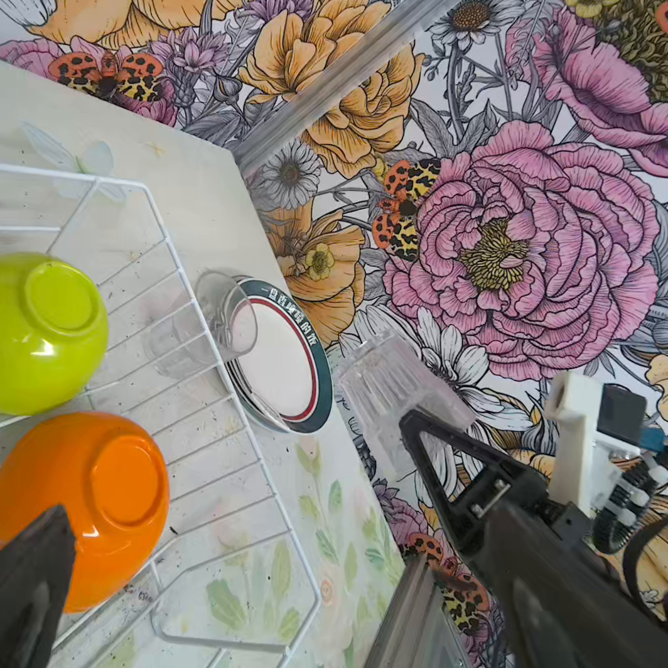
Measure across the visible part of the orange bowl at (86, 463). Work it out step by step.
Physical size ≈ 10.5 cm
Edges: (16, 446), (148, 555)
Apparent size = √((148 − 16)² + (555 − 446)²) = 171 px
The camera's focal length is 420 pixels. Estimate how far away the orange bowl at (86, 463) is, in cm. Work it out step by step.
Distance from the camera = focal length × physical size ÷ apparent size = 420 × 10.5 ÷ 171 = 25.8 cm
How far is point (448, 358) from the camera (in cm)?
67.1
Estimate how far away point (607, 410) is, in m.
0.27
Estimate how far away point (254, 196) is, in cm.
84.8
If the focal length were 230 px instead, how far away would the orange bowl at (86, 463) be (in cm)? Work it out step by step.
Distance from the camera = focal length × physical size ÷ apparent size = 230 × 10.5 ÷ 171 = 14.1 cm
